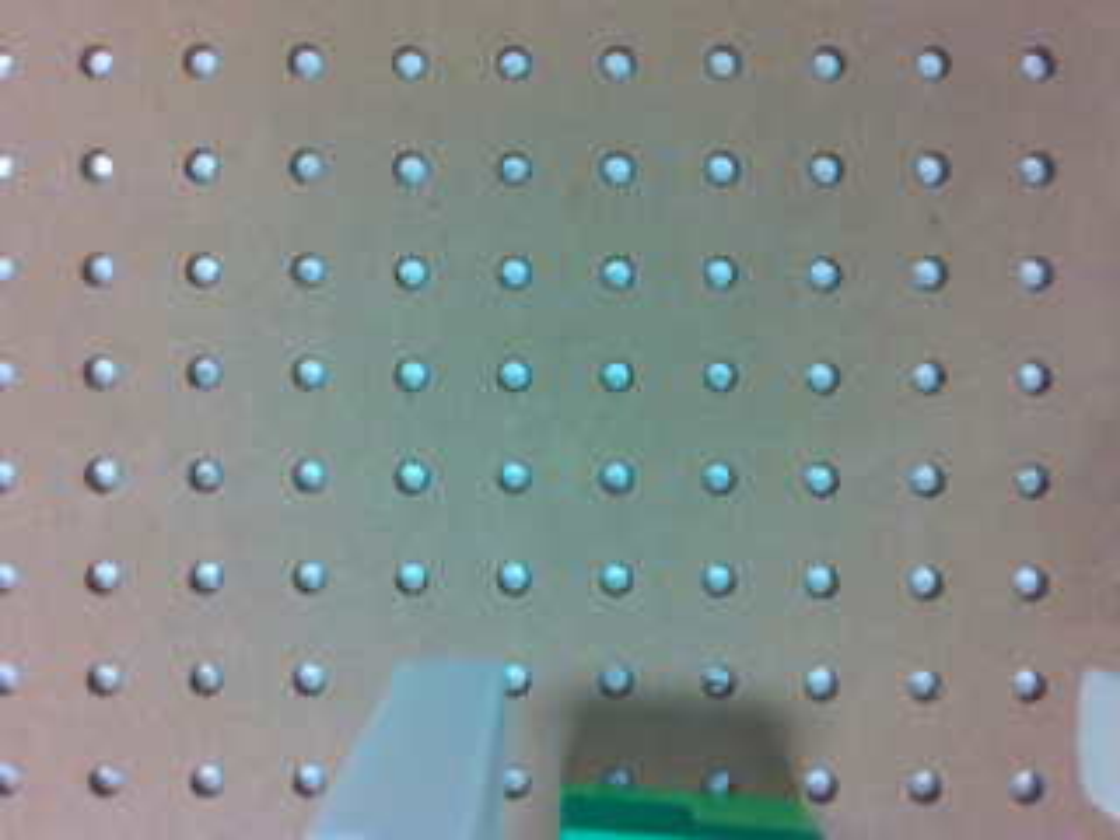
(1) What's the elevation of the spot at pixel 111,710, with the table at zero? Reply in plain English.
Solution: Its height is 0.0 centimetres.
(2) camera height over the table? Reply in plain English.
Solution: It's 26.3 centimetres up.
